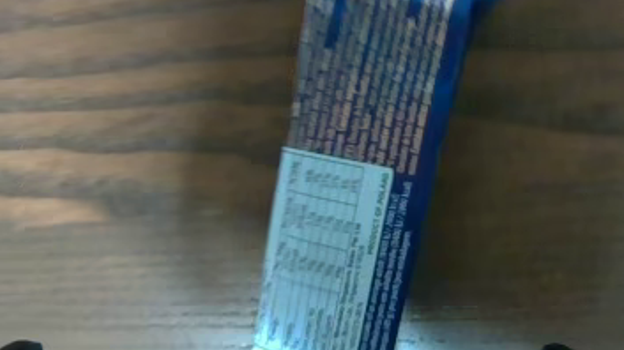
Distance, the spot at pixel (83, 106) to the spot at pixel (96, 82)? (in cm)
Close to 0.7 centimeters.
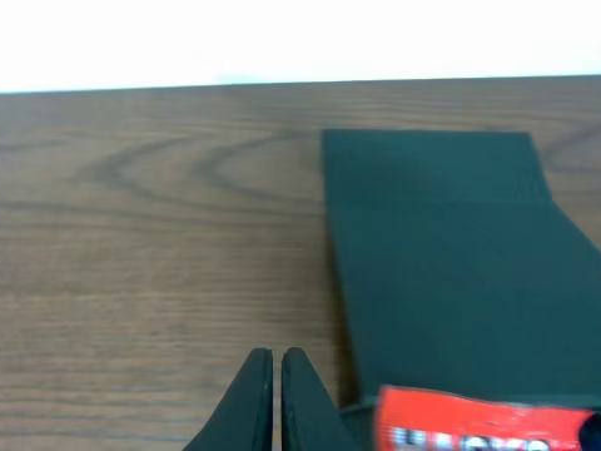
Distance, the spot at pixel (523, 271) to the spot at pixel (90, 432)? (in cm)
Close to 31.4 centimeters.
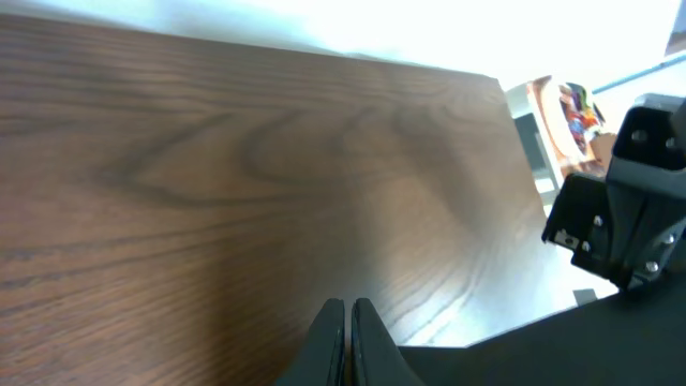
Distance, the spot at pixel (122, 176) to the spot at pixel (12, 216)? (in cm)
Close to 5.5 centimeters.
